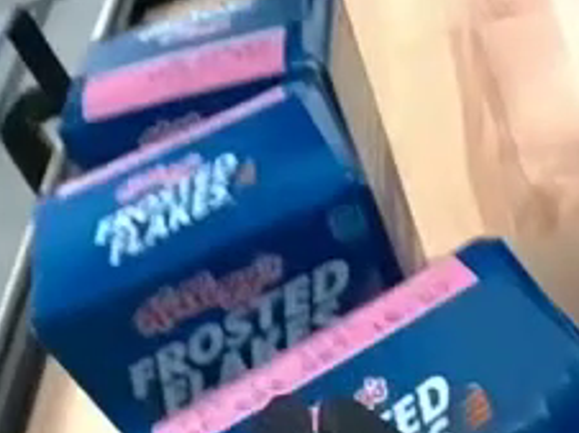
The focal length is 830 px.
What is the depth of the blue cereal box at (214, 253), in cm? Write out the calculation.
Actual size ~ 7.1 cm
Edge pixels: (42, 339), (363, 179)
Size in pixels = sqrt((363 - 42)**2 + (339 - 179)**2) = 359 px
Depth = focal length * actual size / size in pixels = 830 * 7.1 / 359 = 16.4 cm
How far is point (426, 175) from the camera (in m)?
0.395
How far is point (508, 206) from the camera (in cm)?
36.3
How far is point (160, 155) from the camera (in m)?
0.178
